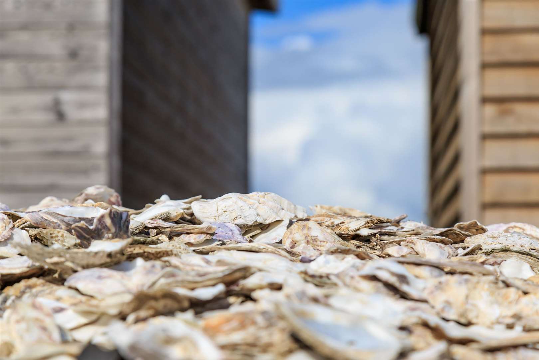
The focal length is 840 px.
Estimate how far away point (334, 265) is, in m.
0.64
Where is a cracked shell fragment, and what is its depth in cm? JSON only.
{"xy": [248, 209], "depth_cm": 71.4}
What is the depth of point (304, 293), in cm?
60.4
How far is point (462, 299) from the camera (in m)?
0.62
